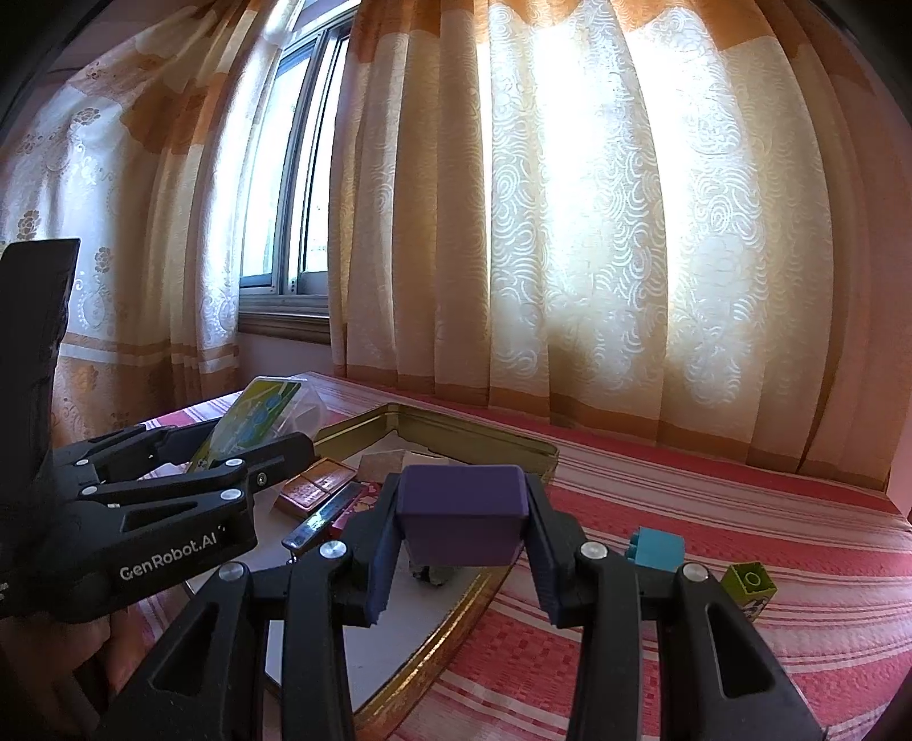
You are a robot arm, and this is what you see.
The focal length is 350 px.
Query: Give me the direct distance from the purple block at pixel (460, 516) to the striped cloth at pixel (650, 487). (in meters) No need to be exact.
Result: 0.33 meters.
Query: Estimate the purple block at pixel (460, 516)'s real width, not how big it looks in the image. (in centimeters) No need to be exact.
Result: 4 centimeters.
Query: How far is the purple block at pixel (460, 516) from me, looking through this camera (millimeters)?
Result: 94 millimeters.
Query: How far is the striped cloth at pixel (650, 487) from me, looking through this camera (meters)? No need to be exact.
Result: 0.33 meters.
